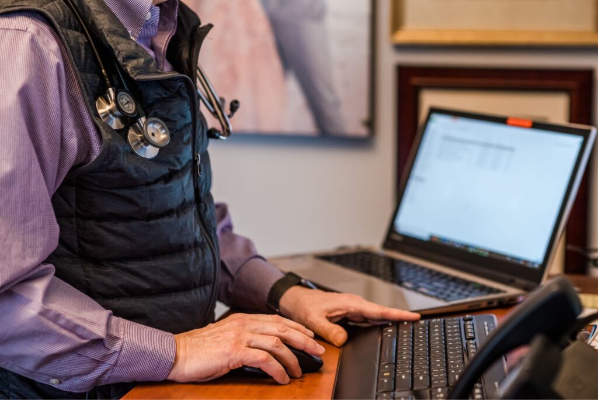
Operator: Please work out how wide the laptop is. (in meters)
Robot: Something like 0.3m.
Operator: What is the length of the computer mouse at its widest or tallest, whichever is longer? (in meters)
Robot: Probably 0.1m.
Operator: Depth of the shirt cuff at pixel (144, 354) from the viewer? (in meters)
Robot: 1.3m.
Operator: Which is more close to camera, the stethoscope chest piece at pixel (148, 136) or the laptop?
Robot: Should be the stethoscope chest piece.
